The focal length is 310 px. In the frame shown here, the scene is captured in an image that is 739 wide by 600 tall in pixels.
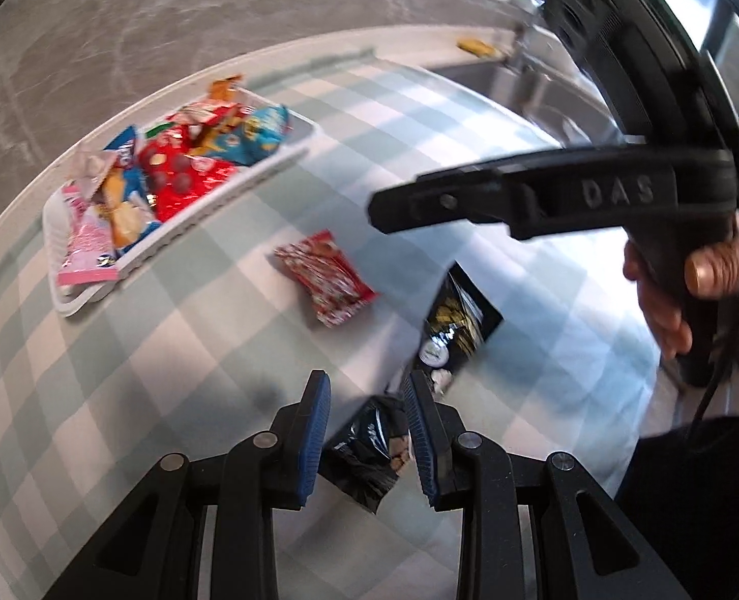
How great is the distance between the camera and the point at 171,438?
17.1 cm

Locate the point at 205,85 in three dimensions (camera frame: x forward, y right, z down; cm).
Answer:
(31.8, -23.0, -30.2)

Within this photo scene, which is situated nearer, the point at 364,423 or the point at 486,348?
the point at 364,423

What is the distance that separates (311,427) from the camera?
8.7 centimetres

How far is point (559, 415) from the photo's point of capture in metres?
0.207

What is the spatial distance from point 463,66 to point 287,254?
2.573 feet

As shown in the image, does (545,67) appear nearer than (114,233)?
No

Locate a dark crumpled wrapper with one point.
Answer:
(370,450)

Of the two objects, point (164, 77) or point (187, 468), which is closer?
point (187, 468)

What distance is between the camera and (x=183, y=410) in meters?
0.182

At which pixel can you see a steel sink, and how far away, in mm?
(543, 97), 909 mm

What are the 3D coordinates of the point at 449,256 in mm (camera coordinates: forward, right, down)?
(268, 71, -39)

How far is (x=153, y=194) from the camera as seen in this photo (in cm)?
22.2

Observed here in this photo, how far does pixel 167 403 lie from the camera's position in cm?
18.2

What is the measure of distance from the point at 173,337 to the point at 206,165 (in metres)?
0.157

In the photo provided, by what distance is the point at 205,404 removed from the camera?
0.614ft

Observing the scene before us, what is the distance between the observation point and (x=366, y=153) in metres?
0.327

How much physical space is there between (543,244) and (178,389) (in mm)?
360

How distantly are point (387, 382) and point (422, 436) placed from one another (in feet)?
0.421
